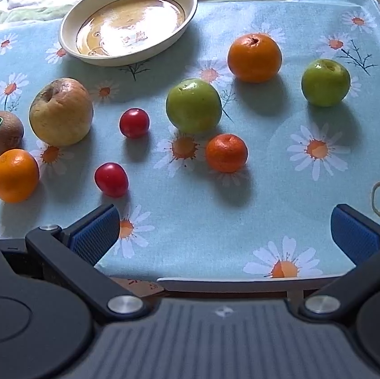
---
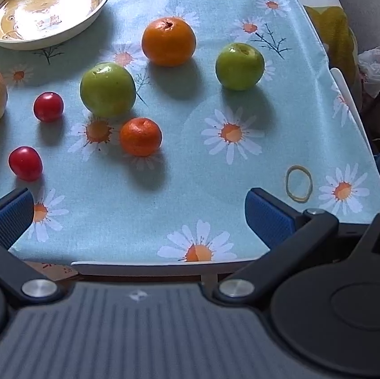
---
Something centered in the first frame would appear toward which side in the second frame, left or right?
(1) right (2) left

(2) left

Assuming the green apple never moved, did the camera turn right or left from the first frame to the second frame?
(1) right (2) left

(1) right

